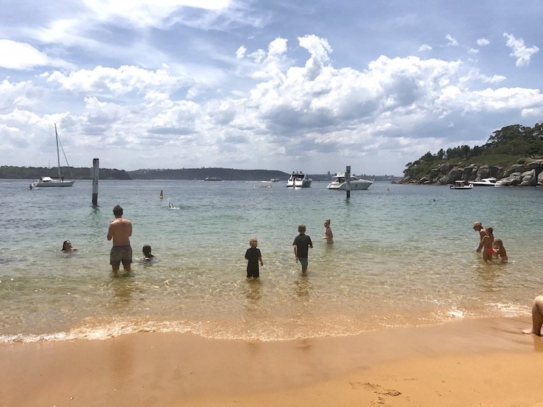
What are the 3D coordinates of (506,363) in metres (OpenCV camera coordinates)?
(3.17, 2.17, 5.28)

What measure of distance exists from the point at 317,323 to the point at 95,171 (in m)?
33.8

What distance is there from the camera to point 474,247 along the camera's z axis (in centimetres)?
1567

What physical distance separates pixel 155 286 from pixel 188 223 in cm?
1483

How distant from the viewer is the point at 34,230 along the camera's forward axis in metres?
20.4

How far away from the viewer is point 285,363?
538cm

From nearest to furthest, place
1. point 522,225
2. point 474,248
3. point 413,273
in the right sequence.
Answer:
point 413,273, point 474,248, point 522,225

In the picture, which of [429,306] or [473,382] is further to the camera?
[429,306]

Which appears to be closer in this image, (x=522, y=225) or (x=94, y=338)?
(x=94, y=338)

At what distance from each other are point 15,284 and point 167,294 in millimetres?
3970

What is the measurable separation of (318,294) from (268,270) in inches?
104

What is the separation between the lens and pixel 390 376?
4.94 meters

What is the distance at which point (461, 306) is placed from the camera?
8305 millimetres

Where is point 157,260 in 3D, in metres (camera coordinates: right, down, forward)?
(-3.73, 1.87, 12.76)

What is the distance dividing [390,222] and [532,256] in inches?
473

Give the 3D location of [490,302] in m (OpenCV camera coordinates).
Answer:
(4.81, 2.17, 8.60)

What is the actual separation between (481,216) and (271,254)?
23.4 m

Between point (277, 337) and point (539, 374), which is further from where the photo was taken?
point (277, 337)

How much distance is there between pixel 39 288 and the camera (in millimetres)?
9305

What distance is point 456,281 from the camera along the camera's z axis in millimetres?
10375

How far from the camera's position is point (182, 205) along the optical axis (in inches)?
1714

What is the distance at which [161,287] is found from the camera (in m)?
9.52

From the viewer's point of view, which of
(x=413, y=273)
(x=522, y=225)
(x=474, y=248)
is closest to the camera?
(x=413, y=273)
